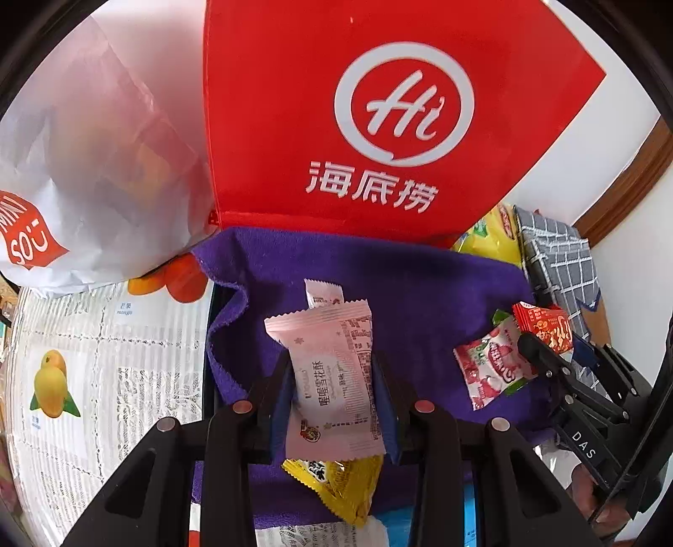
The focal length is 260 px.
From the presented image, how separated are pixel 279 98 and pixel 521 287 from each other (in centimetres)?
31.1

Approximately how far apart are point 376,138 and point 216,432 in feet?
0.533

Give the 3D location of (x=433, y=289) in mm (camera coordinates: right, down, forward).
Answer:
(101, -3, 243)

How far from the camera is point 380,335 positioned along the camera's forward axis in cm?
21.1

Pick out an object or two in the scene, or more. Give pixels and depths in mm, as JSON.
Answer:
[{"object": "yellow packet", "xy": [337, 484], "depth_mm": 119}, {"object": "red paper bag", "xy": [379, 126], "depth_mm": 125}, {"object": "strawberry packet", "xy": [488, 370], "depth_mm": 196}, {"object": "purple cloth", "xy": [421, 286], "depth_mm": 241}, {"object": "pink snack packet", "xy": [330, 379], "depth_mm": 104}]

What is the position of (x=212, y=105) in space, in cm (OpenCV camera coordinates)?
(-6.4, -10.0, 10.0)

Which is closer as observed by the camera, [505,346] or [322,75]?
[322,75]

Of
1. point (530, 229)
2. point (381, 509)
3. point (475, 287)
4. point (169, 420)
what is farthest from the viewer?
point (530, 229)

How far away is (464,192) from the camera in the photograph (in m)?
0.169

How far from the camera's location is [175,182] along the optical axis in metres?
0.155

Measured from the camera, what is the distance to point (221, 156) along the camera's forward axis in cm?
13.4

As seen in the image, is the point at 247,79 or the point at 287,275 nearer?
the point at 247,79

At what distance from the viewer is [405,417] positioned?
71 millimetres

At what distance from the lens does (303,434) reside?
10.0 centimetres

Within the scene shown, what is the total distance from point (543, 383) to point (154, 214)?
1.289 ft

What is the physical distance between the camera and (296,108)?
11.2 cm

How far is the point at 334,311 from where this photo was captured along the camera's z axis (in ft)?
0.430
